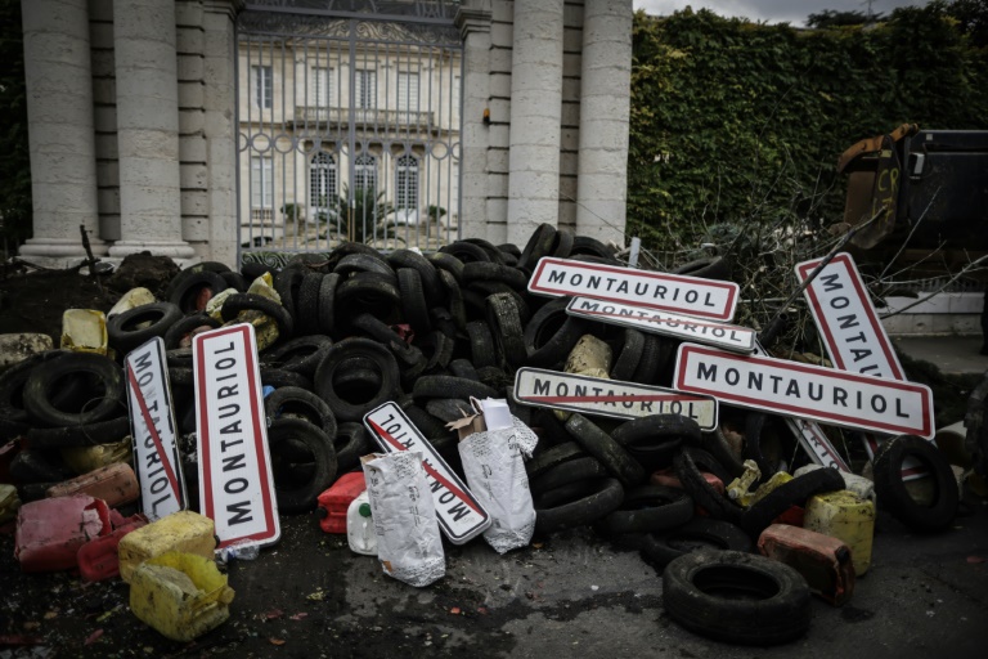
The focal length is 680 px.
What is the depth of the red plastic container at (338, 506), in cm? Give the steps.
Opposite edges: (352, 471), (325, 533)
Actual size: about 37.0 cm
Apparent size = sqrt((352 - 325)^2 + (533 - 471)^2) = 68 px
Depth = focal length * actual size / apparent size = 680 * 37.0 / 68 = 370.0 cm
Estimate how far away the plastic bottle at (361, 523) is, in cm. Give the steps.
Opposite edges: (361, 492), (373, 556)
Actual size: about 33.7 cm
Apparent size = sqrt((373 - 361)^2 + (556 - 492)^2) = 65 px
Depth = focal length * actual size / apparent size = 680 * 33.7 / 65 = 352.6 cm
